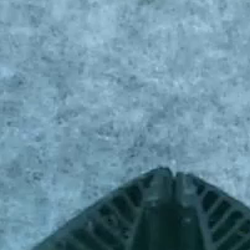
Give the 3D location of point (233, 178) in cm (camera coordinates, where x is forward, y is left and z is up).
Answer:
(13.6, -2.6, -1.3)

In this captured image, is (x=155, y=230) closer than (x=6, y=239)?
Yes

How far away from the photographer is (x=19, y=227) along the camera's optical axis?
0.147 meters

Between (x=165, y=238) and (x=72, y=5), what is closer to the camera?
(x=165, y=238)

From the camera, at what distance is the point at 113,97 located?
0.144m

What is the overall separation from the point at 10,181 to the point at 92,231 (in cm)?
4.7

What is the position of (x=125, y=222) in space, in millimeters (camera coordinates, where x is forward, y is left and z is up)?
(112, 0, -19)

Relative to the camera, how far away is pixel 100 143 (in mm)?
144

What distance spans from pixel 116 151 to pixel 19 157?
0.97 inches

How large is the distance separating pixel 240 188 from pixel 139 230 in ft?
0.118

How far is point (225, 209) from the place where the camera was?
0.115 metres

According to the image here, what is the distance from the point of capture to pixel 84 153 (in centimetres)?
14.5

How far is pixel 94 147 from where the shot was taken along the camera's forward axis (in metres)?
0.144

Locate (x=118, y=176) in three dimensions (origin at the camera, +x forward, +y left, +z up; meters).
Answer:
(0.143, 0.001, -0.013)

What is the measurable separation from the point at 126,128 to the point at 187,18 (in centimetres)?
3.2

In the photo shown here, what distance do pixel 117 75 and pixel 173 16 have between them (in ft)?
0.068

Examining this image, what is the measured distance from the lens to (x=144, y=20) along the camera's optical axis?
143 mm

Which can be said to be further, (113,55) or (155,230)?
(113,55)

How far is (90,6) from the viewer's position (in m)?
0.147

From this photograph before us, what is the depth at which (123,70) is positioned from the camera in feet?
0.472

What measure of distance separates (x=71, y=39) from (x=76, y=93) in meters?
0.014
